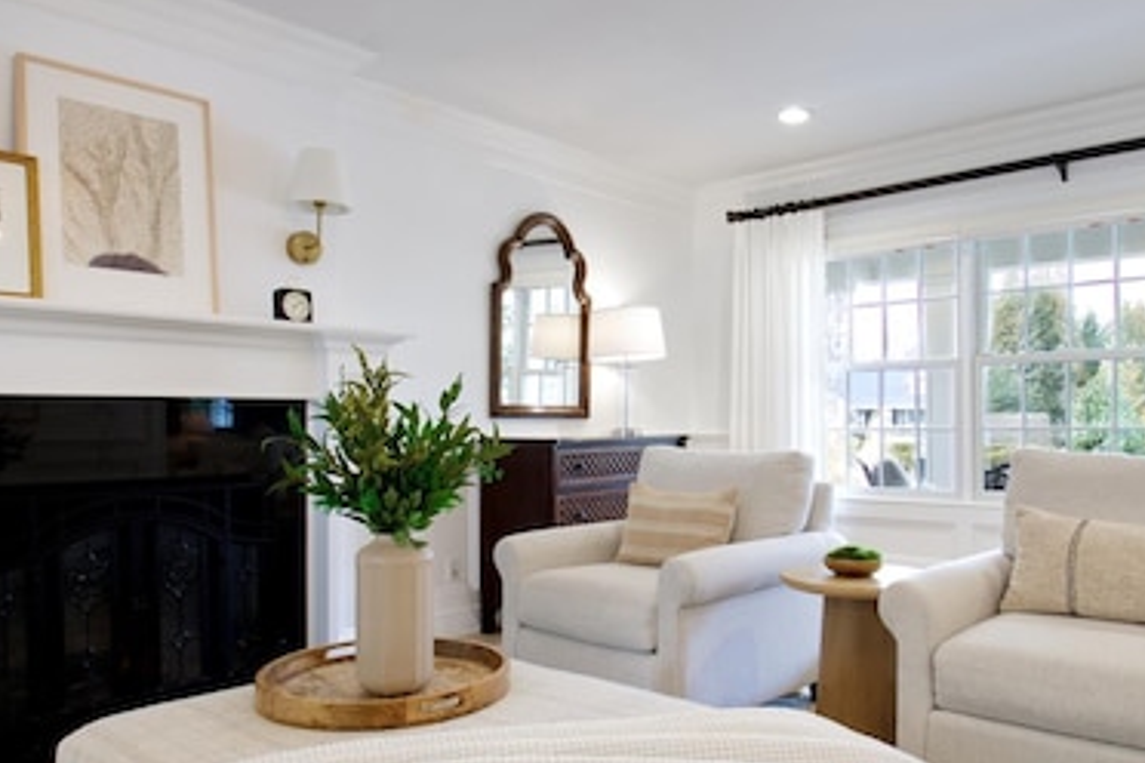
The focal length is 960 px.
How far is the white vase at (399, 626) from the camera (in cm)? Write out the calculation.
Opposite edges: (391, 537), (390, 697)
True span ≈ 29.4 cm
Span in the image = √((391 - 390)² + (697 - 537)²) = 160 px
Depth = focal length × true span / span in the image = 960 × 29.4 / 160 = 176.4 cm
